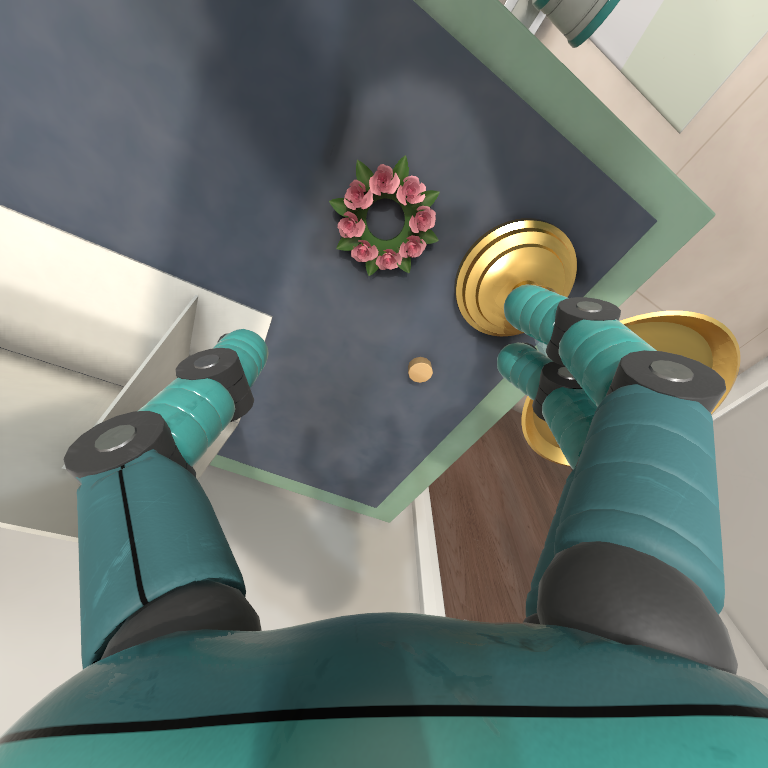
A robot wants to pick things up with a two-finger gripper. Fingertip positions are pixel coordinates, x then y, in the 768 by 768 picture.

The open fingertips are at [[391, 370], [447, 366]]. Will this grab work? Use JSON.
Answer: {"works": true}

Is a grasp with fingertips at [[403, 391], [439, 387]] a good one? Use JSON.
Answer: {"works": false, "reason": "misses"}

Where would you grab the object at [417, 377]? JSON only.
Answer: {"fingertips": [[400, 370], [439, 364]]}

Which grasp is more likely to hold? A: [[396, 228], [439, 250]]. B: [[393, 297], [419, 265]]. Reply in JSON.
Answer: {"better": "A", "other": "slips"}

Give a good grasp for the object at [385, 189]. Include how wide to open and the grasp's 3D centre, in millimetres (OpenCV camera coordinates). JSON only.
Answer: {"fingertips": [[327, 222], [375, 220]], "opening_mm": 48, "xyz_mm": [-32, -162, 334]}

